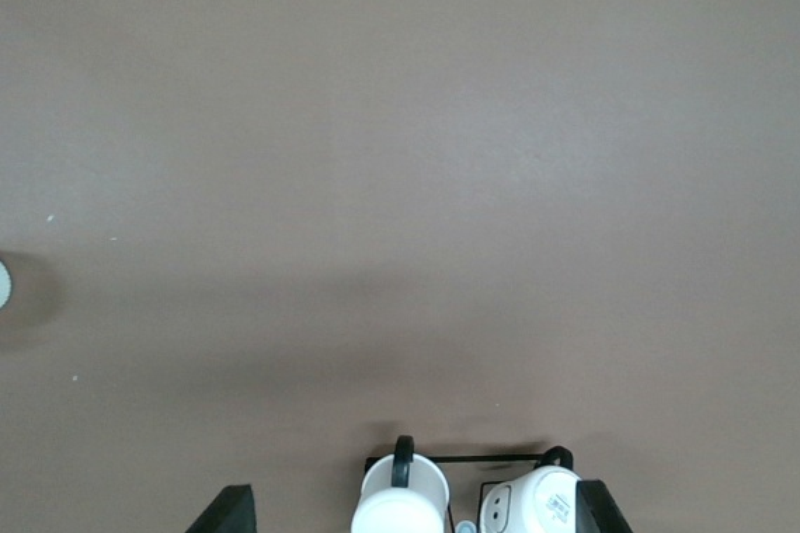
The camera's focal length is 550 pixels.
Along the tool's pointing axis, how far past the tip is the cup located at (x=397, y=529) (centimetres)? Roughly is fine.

31

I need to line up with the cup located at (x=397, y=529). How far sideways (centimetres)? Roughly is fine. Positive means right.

-4

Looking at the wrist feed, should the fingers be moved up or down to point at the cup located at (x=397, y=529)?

down

